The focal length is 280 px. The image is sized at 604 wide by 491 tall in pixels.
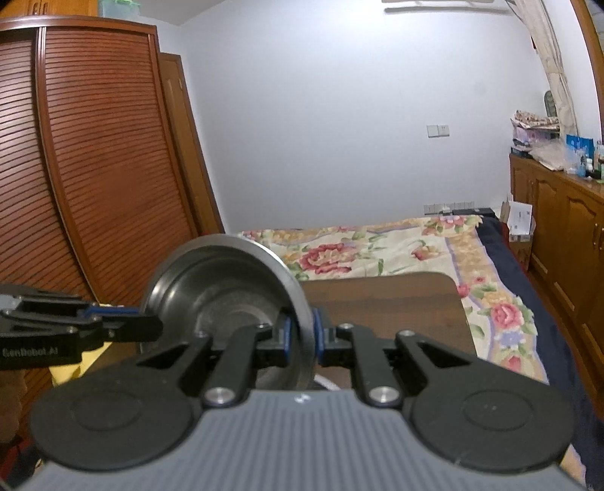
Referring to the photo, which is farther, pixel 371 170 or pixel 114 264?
pixel 371 170

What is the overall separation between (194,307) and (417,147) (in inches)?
83.17

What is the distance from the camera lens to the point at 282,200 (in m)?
2.398

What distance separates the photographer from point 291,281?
134 mm

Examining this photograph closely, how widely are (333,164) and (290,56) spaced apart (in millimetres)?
970

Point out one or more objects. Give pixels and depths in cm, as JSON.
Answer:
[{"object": "slatted wooden wardrobe", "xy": [82, 151], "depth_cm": 80.3}]

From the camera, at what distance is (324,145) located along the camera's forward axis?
2.095 meters

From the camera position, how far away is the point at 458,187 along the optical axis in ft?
6.278

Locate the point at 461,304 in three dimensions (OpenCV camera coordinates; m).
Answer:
(0.258, 0.093, 0.398)

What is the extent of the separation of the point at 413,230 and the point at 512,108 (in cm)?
145.6

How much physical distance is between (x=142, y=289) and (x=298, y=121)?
1677mm

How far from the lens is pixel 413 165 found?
1962 millimetres

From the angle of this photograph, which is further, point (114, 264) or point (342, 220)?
point (342, 220)

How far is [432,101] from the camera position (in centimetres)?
170.5

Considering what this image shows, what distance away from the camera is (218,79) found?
206.3cm

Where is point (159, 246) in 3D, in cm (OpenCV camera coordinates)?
(-71.0, -0.7, 124.1)

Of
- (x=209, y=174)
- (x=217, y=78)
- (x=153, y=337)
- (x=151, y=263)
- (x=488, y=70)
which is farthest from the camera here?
(x=209, y=174)

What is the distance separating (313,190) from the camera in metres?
2.282
